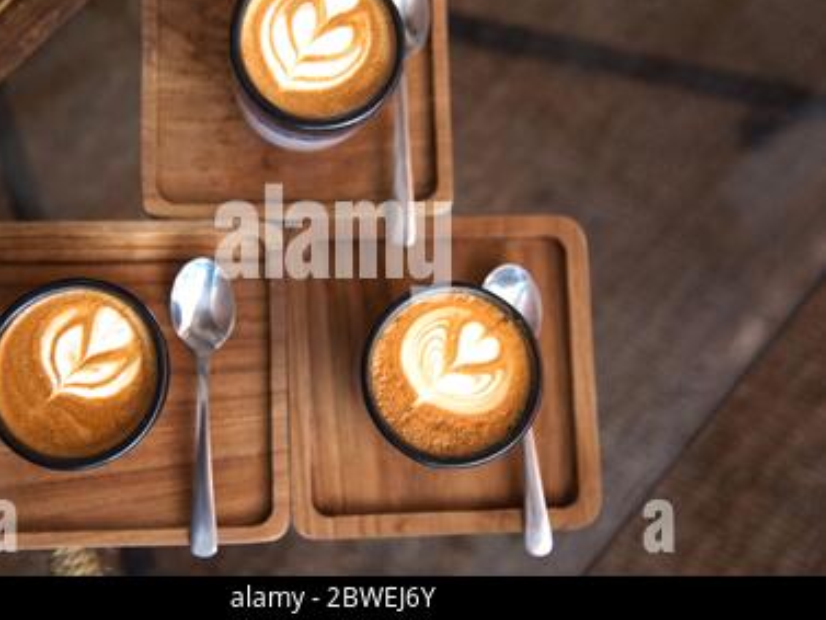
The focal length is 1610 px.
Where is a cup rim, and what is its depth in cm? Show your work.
Pixel: (110, 450)
Opposite edges: (14, 450), (136, 296)
Size in pixels = sqrt((136 - 14)**2 + (450 - 296)**2) = 196 px
Real size ~ 8.3 cm
Distance = focal length * real size / size in pixels = 1610 * 8.3 / 196 = 68.2 cm
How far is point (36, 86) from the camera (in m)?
0.870
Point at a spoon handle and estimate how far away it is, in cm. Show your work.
Pixel: (202, 472)
Opposite edges: (202, 358), (202, 557)
Size in pixels = 557 - 358 = 199 px
Real size ~ 8.9 cm
Distance = focal length * real size / size in pixels = 1610 * 8.9 / 199 = 72.0 cm
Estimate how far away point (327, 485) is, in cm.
73.7
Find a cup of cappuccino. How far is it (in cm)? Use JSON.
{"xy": [314, 51], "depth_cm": 73.5}
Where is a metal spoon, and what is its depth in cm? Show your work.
Pixel: (202, 338)
Opposite edges: (202, 257), (202, 557)
Size in pixels = 557 - 257 = 300 px
Real size ~ 13.7 cm
Distance = focal length * real size / size in pixels = 1610 * 13.7 / 300 = 73.5 cm
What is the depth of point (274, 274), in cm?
74.6
